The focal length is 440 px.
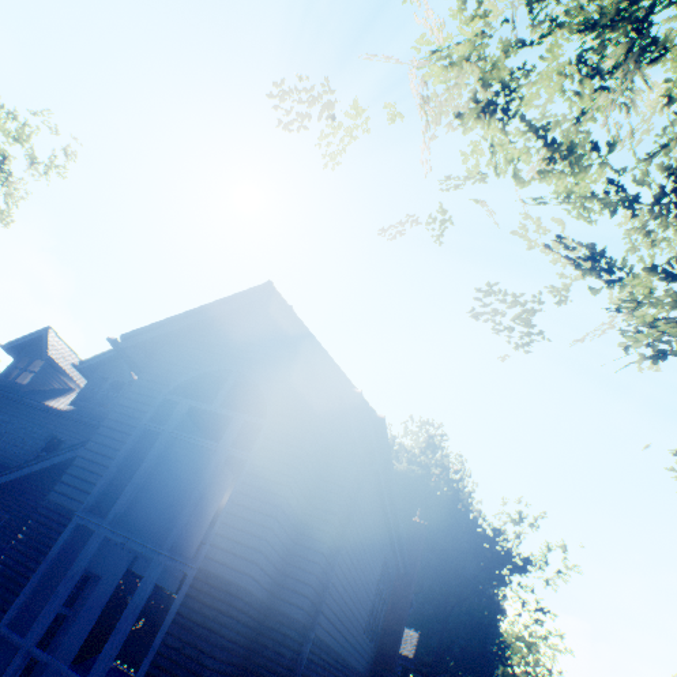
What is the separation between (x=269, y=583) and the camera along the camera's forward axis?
668 centimetres

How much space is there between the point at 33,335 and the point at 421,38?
2156cm

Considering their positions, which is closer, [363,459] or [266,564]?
[266,564]

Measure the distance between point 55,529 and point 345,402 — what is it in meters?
5.22

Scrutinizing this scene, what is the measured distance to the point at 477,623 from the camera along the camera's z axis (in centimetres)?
5709

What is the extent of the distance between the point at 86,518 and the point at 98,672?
2.20 m

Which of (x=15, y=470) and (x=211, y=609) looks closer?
(x=211, y=609)

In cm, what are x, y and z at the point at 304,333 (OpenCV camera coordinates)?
(-67, -9, 815)

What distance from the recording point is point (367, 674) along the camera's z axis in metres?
13.2

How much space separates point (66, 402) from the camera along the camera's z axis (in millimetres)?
17603

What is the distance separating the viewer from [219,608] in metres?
5.85

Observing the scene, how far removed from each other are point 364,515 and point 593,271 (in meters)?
7.15

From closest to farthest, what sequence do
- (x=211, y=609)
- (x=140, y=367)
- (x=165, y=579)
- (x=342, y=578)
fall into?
(x=211, y=609) → (x=342, y=578) → (x=140, y=367) → (x=165, y=579)

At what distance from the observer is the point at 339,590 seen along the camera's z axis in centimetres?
862

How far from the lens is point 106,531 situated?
267 inches

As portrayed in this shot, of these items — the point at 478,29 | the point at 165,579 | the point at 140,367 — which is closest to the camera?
the point at 478,29

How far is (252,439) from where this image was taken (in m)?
10.8

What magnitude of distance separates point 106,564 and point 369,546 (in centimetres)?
599

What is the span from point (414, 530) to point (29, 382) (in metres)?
17.4

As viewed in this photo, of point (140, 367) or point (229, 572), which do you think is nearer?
point (229, 572)

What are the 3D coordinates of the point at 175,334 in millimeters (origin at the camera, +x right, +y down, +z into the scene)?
(-3586, -80, 9272)

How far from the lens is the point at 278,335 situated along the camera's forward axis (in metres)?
9.05

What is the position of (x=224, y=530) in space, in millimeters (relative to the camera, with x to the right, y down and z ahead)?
(-1758, 2915, 6535)
